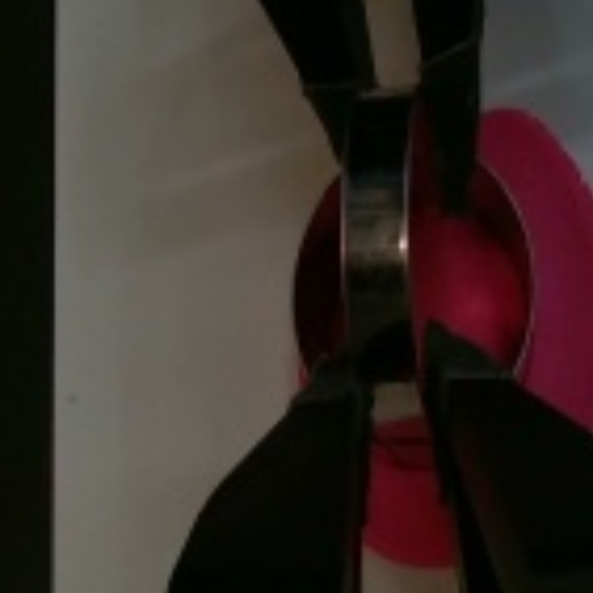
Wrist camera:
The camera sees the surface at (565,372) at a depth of 5.6 inches.
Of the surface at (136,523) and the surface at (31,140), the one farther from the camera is the surface at (31,140).
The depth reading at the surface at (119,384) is 7.3 inches.
